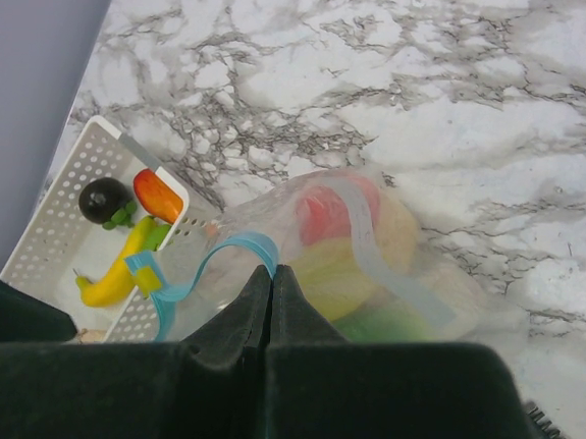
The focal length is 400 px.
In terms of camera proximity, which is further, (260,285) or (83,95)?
(83,95)

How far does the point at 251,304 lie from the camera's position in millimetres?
102

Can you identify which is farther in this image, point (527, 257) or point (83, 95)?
point (83, 95)

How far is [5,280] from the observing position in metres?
0.533

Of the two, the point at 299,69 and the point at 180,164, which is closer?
the point at 299,69

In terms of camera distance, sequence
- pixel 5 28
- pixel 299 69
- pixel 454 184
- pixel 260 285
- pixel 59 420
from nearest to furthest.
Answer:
pixel 59 420 → pixel 260 285 → pixel 454 184 → pixel 299 69 → pixel 5 28

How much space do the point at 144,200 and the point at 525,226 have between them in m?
0.405

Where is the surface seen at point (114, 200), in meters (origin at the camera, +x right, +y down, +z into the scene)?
(-0.231, -0.025, 0.515)

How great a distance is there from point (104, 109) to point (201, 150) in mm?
213

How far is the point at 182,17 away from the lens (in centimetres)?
57.6

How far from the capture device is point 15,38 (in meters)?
0.604

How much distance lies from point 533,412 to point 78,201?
1.796 feet

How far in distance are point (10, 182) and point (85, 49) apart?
0.858 ft

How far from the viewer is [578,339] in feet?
1.056

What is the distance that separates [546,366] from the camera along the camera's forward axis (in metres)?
0.328

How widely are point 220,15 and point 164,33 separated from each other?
0.328ft

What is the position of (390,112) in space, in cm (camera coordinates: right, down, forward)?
(10.3, -11.2, 42.0)

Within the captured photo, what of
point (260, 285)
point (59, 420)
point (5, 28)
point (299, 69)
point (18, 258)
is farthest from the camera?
point (5, 28)

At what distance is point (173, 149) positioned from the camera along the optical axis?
54.1 centimetres

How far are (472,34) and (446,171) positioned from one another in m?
0.143

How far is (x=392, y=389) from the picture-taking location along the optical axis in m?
0.031

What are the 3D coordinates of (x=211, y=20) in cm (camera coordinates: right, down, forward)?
(-11.3, -27.5, 55.1)

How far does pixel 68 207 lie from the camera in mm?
537
